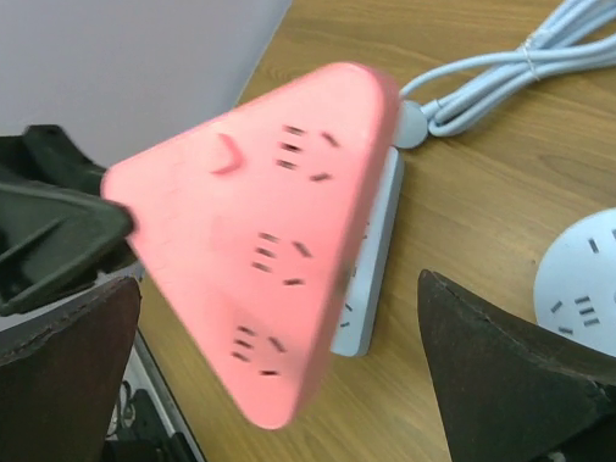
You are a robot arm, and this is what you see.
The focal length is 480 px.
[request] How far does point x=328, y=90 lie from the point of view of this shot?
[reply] 16.4 cm.
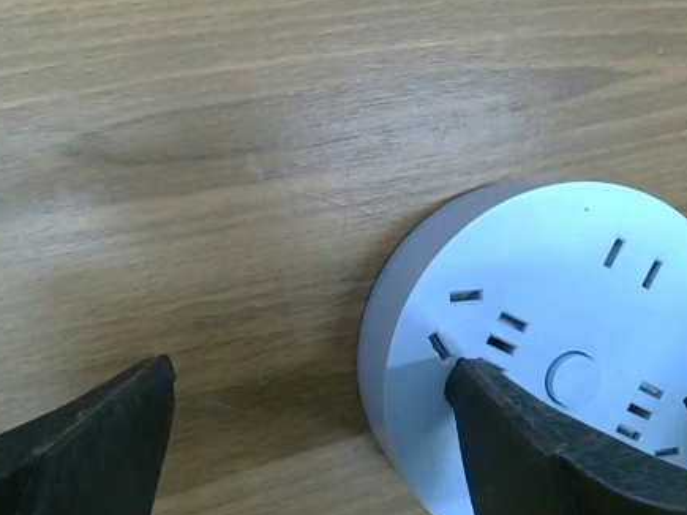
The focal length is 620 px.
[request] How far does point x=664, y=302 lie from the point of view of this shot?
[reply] 15.9 cm.
